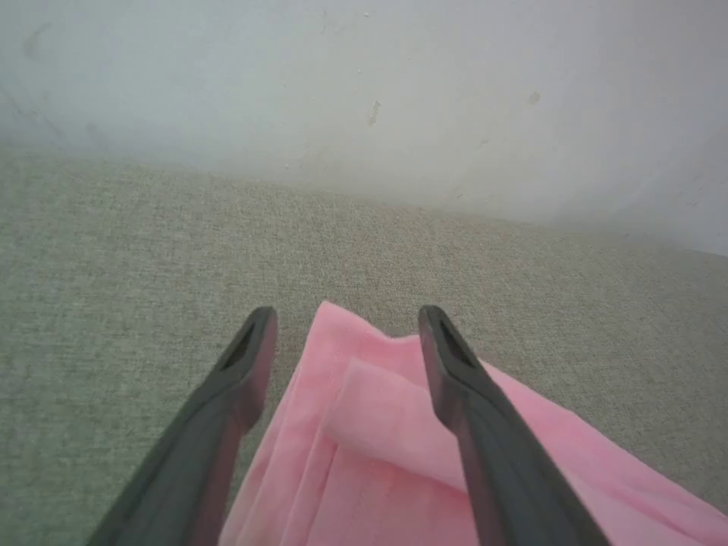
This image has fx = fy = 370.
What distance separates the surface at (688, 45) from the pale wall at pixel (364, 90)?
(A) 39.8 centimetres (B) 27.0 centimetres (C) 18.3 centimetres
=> B
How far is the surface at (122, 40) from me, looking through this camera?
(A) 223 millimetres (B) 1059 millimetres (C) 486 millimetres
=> A
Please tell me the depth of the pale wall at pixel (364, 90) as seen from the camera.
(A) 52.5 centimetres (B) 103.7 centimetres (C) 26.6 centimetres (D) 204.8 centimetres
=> C
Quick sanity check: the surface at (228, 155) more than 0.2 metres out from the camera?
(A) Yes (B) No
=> A
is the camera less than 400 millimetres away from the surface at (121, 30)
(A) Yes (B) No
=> A
